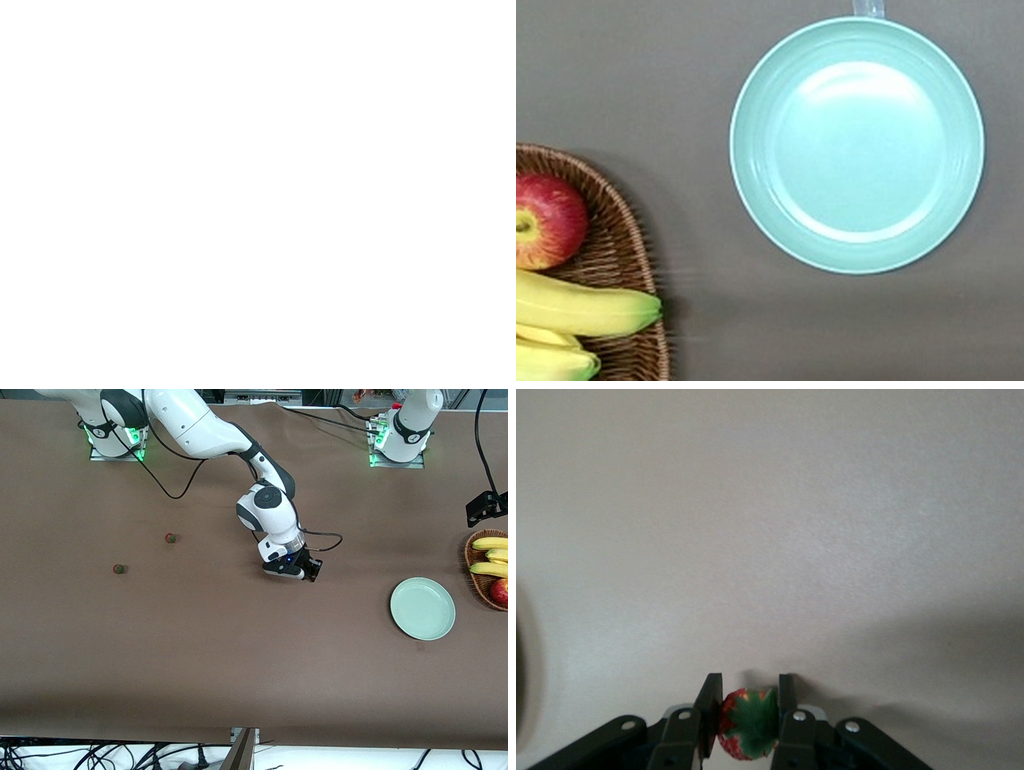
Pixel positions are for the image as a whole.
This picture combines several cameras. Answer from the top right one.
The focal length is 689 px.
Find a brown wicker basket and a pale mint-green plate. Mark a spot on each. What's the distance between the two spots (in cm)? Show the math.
Brown wicker basket: at (633, 346), depth ~ 58.2 cm
Pale mint-green plate: at (856, 144), depth ~ 54.9 cm
Difference across the image ~ 25.3 cm
Depth difference = 58.2 - 54.9 = 3.3 cm
Distance = sqrt(difference across the image**2 + depth difference**2) = sqrt(25.3**2 + 3.3**2) = 25.5 cm
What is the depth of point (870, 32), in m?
0.525
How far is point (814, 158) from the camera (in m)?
0.552
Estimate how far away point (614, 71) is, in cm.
56.1
